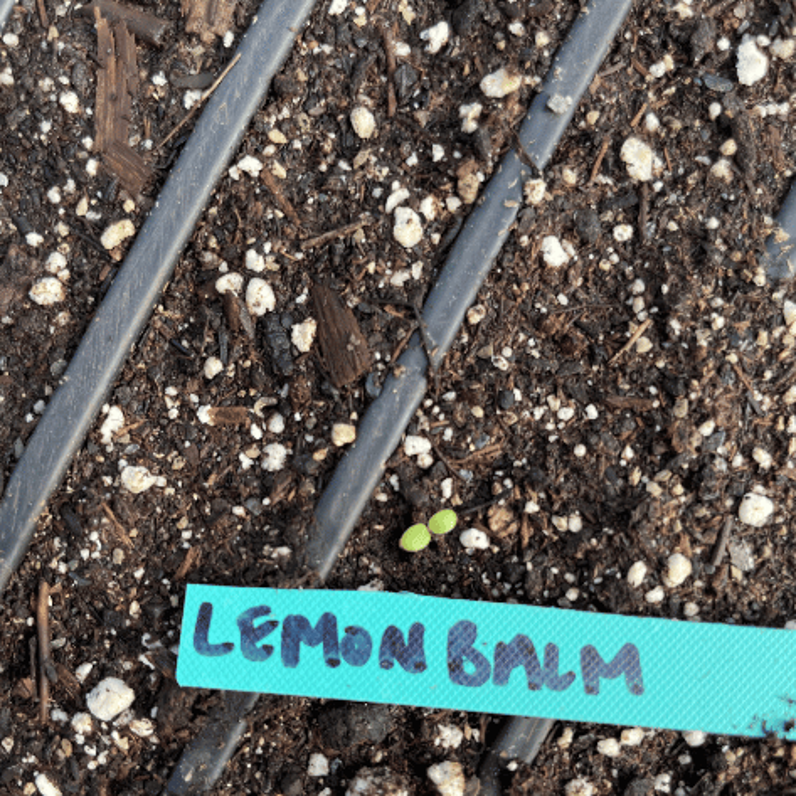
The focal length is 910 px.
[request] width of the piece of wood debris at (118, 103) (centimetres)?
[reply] 0.6 cm.
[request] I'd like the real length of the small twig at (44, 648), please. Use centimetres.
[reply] 2.2 cm.
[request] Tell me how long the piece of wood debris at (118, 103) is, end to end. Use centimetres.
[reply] 2.9 cm.
